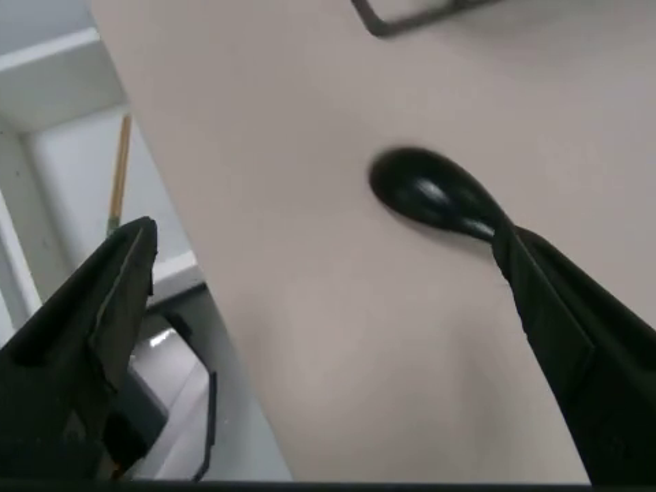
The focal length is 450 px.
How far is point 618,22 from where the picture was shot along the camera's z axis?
1.132 ft

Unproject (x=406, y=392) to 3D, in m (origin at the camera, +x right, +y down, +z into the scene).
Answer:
(0.041, 0.078, 0.242)

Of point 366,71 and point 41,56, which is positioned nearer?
point 366,71

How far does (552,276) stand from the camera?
0.10m

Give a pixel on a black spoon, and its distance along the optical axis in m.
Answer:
[427, 192], 0.245 m

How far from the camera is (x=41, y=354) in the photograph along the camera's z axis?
7.6 cm

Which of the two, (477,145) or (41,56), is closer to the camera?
(477,145)

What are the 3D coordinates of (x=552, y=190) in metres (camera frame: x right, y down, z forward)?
(0.143, -0.036, 0.296)

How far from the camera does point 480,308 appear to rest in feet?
0.87

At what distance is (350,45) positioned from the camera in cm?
27.7

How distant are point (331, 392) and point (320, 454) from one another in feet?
0.10

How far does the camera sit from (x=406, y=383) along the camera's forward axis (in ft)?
0.80

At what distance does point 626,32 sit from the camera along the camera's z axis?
345 mm

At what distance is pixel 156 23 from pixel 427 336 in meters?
0.23

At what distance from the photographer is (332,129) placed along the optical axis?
26.2 centimetres

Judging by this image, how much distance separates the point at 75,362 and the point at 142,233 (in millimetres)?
42

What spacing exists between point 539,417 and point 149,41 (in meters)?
0.30

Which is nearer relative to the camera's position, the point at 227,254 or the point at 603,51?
the point at 227,254
